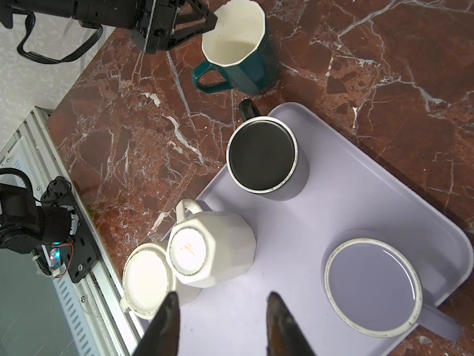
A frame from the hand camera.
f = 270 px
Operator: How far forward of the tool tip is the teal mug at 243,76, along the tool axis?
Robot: Looks like 28.5 cm.
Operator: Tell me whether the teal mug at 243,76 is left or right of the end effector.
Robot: Hmm, right.
